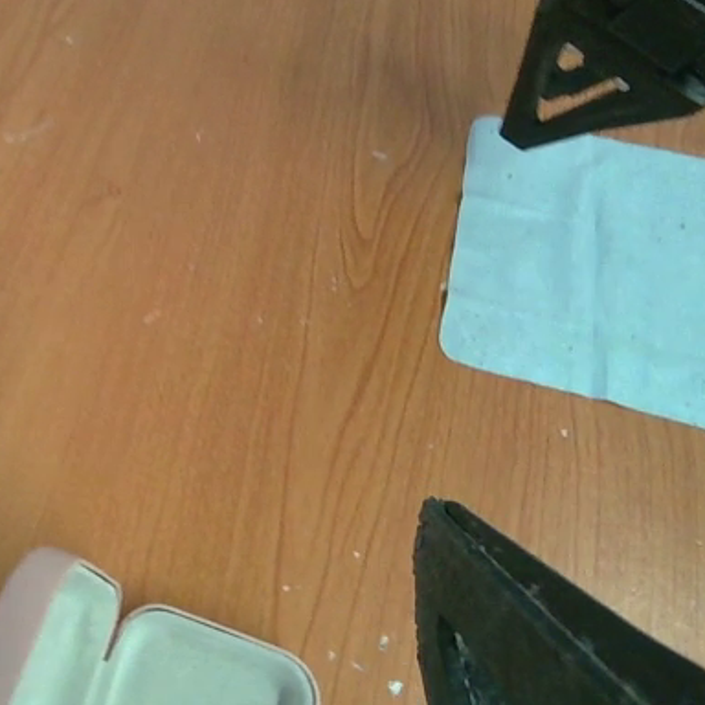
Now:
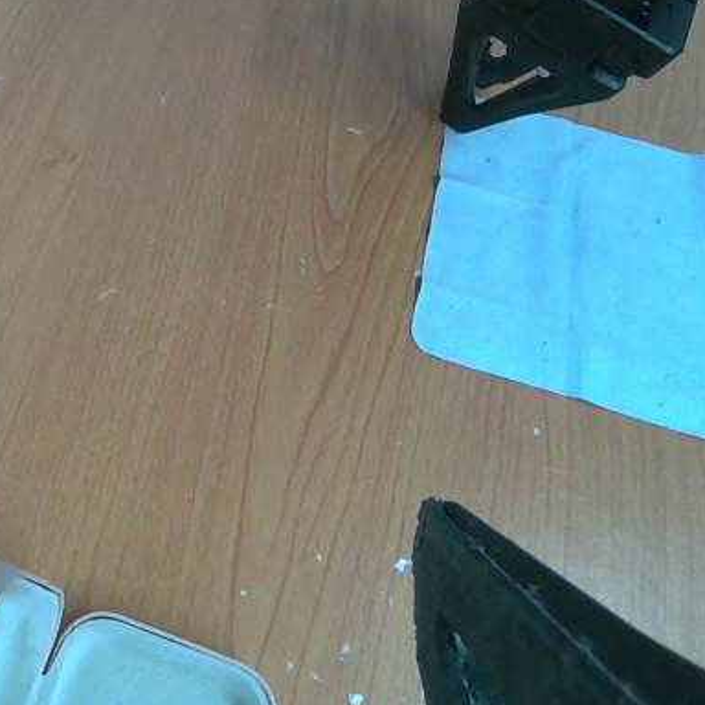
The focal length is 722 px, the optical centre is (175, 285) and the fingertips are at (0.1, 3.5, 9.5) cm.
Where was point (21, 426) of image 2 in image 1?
[78, 440]
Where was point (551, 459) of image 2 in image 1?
[580, 459]
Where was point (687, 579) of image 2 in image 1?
out of view
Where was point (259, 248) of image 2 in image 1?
[292, 269]
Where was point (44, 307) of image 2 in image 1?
[96, 331]
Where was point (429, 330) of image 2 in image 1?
[456, 339]
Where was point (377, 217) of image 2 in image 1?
[403, 235]
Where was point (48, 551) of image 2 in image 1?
[106, 552]
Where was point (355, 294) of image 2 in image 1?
[384, 308]
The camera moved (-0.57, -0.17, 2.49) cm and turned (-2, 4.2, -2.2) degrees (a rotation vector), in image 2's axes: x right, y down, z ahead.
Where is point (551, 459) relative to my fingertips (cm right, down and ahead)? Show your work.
Match in image 1: (580, 459)
Lens distortion: small
Corrected for the turn = (580, 459) rotated by (2, -4.2, 2.2) degrees = (504, 440)
Parallax in x = 504 - 551 = -47 px
Pixels from centre = 504 - 175 = 329 px
Depth = (focal length × move right - pixels from centre × move ahead) / parallax = (722 × (-0.57) - 329 × 2.49) / (-47) = (-411.54 - 819.21) / (-47) = -1230.75 / (-47) = 26.2 cm
Right of the camera ≈ 13.8 cm
Down from the camera ≈ 6.4 cm
Offset = (right, down, depth) - fingertips = (13.8, 6.4, 26.2) - (0.1, 3.5, 9.5) = (13.7, 2.9, 16.7) cm
Between the fingers? no
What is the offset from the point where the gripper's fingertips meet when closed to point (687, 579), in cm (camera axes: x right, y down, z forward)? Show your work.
Match in image 1: out of view, so can't triangulate
Depth ≈ 24.9 cm
Right of the camera ≈ 17.9 cm
Down from the camera ≈ 10.3 cm
Offset = (right, down, depth) - fingertips = (17.9, 10.3, 24.9) - (0.1, 3.5, 9.5) = (17.8, 6.8, 15.4) cm
Between the fingers? no
